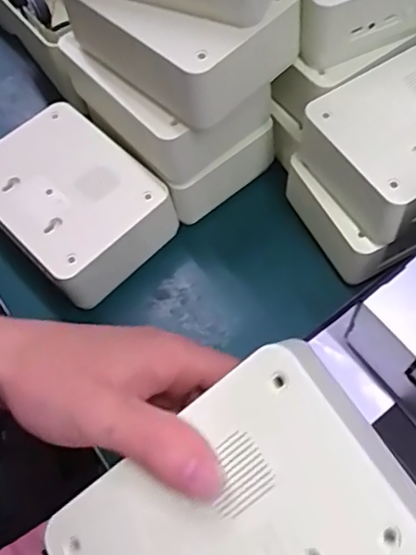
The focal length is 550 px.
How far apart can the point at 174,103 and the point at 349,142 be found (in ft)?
0.390

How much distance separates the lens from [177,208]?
0.445 m

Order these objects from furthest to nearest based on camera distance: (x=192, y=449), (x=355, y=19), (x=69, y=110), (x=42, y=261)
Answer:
(x=69, y=110) → (x=42, y=261) → (x=355, y=19) → (x=192, y=449)

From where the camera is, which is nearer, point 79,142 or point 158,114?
point 158,114

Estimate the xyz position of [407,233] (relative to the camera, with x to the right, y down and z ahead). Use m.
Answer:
(0.141, -0.031, 0.379)

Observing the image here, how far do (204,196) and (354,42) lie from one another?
0.548 feet

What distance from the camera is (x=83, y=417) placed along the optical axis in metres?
0.252

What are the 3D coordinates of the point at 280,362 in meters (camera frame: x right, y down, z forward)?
(0.032, 0.035, 0.242)

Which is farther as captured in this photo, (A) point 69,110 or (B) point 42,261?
(A) point 69,110

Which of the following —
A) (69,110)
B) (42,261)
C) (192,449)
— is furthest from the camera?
(69,110)

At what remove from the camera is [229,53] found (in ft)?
1.038

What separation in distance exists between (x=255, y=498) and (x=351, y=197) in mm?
210

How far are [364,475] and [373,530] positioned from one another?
0.065 ft

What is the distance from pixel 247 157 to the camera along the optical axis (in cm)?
44.5

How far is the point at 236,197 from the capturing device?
47.6cm

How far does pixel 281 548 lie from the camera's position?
23.5 centimetres

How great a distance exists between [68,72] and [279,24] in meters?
0.188

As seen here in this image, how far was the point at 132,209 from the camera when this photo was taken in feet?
1.339

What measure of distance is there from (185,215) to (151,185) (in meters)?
0.048

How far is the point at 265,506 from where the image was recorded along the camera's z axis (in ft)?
0.786

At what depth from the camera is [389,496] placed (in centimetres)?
22.4

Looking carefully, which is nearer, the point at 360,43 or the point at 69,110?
the point at 360,43

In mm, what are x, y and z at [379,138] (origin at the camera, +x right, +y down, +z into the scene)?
(116, -94, 357)
